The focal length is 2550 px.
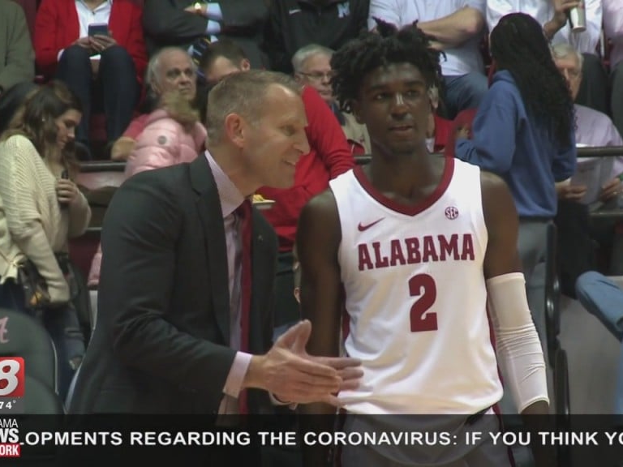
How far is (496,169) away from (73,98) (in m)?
2.99

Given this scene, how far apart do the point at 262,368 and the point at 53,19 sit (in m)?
10.6

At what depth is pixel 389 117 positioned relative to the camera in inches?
271

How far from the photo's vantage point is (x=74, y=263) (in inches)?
511

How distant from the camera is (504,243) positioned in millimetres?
6692

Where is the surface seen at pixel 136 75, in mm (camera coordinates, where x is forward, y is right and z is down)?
(15725, -1080, -974)

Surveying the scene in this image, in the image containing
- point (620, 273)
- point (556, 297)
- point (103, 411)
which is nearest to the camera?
point (103, 411)

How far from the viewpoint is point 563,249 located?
12.6 meters

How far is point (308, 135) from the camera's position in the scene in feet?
35.8

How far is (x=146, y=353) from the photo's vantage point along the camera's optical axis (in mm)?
6000

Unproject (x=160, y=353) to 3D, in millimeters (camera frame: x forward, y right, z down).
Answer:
(5968, -355, 280)

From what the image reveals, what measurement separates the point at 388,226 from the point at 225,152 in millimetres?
475

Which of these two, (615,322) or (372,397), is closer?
(372,397)

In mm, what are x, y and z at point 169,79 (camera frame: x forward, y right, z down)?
(13757, -769, -831)

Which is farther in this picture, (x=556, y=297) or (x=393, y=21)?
(x=393, y=21)

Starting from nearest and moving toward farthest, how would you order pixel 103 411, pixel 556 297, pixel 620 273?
pixel 103 411
pixel 556 297
pixel 620 273

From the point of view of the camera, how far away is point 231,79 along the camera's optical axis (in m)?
6.70

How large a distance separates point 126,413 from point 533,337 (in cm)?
120

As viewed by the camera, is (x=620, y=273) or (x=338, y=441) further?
(x=620, y=273)

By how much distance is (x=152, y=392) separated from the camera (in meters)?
6.27

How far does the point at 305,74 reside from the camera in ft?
43.0

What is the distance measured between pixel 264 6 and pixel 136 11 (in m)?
1.10

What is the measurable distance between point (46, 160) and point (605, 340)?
9.96ft
